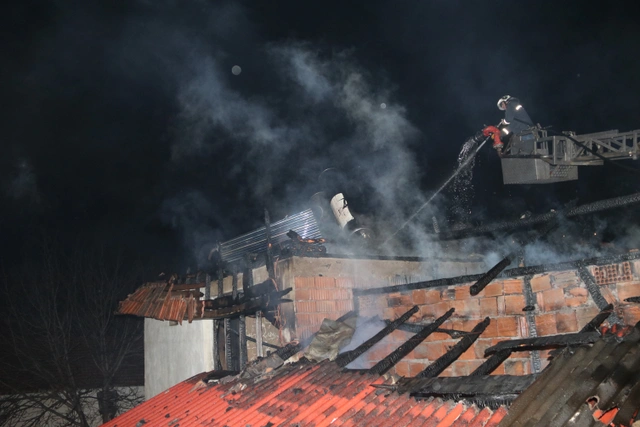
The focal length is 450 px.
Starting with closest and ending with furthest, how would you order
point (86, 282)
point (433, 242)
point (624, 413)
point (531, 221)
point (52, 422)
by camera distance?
1. point (624, 413)
2. point (531, 221)
3. point (433, 242)
4. point (52, 422)
5. point (86, 282)

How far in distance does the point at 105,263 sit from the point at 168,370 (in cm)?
1685

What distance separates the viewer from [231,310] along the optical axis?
761 centimetres

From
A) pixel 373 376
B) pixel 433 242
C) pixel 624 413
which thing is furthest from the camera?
pixel 433 242

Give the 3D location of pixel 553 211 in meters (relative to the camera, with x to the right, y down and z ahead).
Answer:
(3.79, -0.03, 7.32)

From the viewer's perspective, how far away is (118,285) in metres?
25.1

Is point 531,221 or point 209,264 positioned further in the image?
point 209,264

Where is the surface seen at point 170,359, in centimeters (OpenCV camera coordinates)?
(-363, 355, 1097)

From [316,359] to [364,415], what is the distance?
2.05 metres

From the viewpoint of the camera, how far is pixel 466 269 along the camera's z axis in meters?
10.0

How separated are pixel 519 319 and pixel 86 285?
23.8 metres

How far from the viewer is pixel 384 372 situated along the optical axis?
5.36m

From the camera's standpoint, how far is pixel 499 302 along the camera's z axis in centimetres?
552

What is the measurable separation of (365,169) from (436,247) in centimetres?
276

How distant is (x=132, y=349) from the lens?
22531 mm

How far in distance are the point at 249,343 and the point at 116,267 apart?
62.7 feet

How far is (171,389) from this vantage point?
789 centimetres

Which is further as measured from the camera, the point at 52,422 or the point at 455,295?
the point at 52,422

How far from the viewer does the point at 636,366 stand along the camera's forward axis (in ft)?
10.8

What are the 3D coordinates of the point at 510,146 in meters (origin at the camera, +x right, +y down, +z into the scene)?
(3.79, -1.33, 8.99)

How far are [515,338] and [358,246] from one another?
4.10m

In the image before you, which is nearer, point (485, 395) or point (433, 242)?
point (485, 395)

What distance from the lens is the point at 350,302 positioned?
7.39 metres
